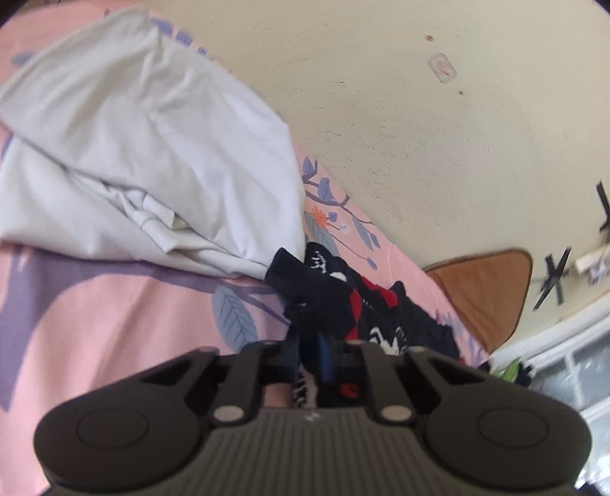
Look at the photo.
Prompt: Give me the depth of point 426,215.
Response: That's 39.1 cm.

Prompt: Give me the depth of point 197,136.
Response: That's 17.0 cm.

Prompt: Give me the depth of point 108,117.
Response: That's 11.9 cm.

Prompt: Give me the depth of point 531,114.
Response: That's 25.3 cm.

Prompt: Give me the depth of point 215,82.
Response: That's 20.6 cm.

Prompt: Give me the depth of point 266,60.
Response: That's 26.2 cm.

